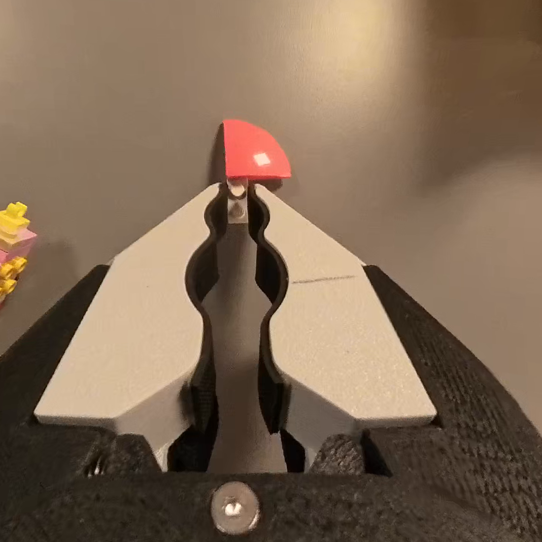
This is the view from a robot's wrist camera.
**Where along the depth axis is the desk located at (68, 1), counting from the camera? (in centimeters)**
13.6

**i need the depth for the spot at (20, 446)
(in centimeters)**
6.1

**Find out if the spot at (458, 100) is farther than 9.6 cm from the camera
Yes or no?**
Yes

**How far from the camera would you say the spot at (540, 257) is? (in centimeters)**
18.0

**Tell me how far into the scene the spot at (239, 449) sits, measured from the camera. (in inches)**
6.1

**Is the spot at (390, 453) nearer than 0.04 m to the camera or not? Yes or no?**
No

